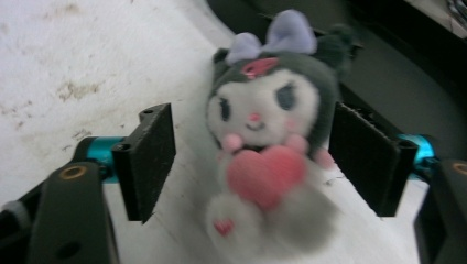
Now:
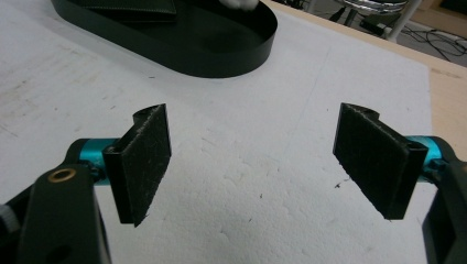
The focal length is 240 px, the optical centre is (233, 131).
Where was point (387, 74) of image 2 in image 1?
out of view
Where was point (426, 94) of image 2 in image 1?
out of view
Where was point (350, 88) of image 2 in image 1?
out of view
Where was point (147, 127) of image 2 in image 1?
on the gripper
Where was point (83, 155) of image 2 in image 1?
on the gripper
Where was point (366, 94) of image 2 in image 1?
out of view
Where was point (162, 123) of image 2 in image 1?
on the gripper
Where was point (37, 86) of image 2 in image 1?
[195, 139]
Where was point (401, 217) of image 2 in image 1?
on the gripper
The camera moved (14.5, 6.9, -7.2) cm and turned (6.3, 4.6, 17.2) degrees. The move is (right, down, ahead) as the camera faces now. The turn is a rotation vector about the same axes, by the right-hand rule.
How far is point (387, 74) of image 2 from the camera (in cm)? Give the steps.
Match in image 1: out of view, so can't triangulate
Depth: about 29.1 cm
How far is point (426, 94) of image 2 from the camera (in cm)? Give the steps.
Match in image 1: out of view, so can't triangulate
Depth: about 27.5 cm
